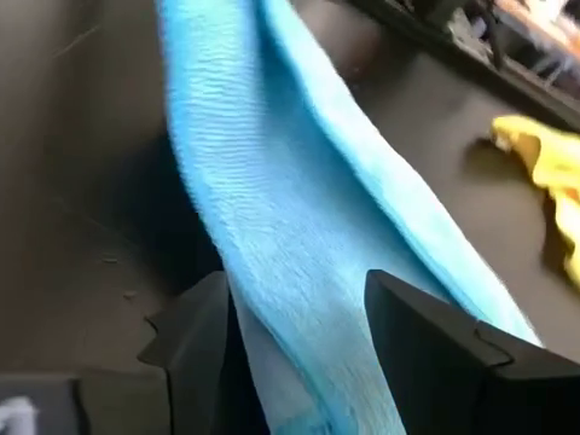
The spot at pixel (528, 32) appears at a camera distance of 177.3 centimeters.
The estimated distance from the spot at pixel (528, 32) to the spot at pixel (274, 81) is 206.9 centimeters.
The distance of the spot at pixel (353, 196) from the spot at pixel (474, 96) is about 35.2 centimeters.
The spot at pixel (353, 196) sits 14.4 centimeters from the camera.
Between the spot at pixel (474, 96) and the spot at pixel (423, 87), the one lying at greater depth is the spot at pixel (474, 96).
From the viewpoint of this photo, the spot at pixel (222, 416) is 11.5 centimeters away.
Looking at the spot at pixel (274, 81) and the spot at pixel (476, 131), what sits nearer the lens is the spot at pixel (274, 81).
